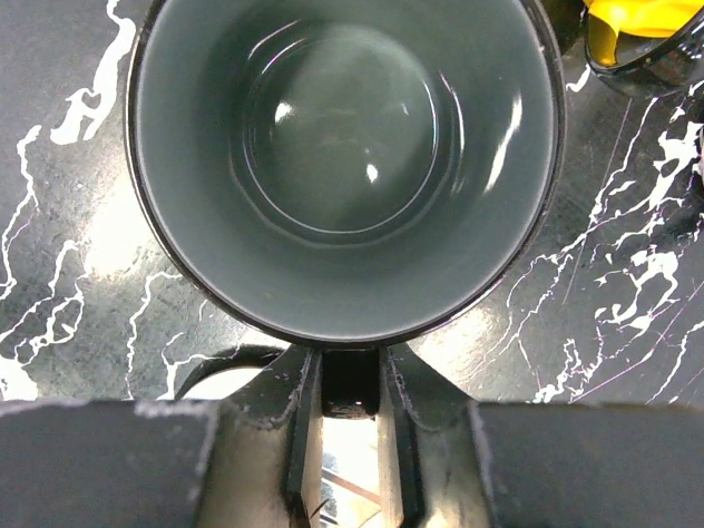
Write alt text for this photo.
A gripper holds a round, empty container with a dark rim above a black marbled surface with white veins.

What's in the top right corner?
A shiny black container with something yellow

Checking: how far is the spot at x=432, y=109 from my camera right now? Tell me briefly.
Close to 5.2 inches.

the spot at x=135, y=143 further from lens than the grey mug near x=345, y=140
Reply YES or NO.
NO.

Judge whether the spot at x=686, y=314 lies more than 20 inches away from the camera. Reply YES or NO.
NO.

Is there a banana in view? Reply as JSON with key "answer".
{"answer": "no"}

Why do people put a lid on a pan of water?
A lid traps heat and steam, so the water boils faster.

